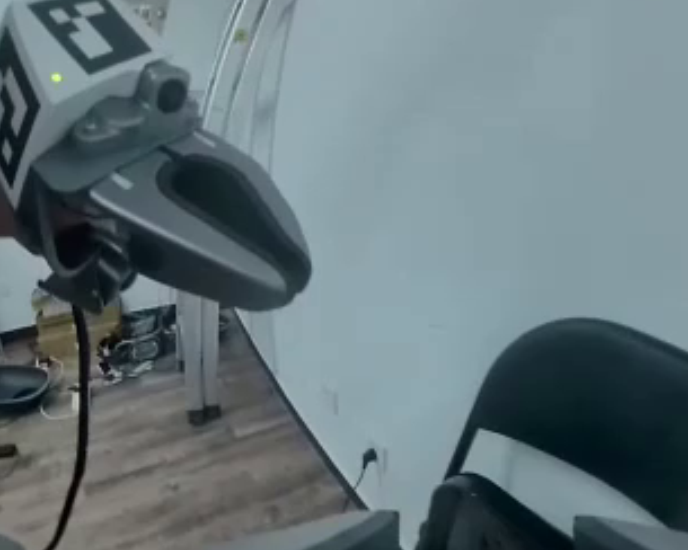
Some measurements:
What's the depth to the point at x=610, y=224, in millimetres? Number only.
299
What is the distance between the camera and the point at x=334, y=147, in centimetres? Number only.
89.5
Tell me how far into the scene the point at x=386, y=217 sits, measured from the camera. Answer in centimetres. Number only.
70.3
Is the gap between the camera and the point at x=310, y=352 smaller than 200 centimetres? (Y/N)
Y.
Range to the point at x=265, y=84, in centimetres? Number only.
148.6
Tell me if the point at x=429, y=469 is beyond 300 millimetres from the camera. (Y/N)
Y.
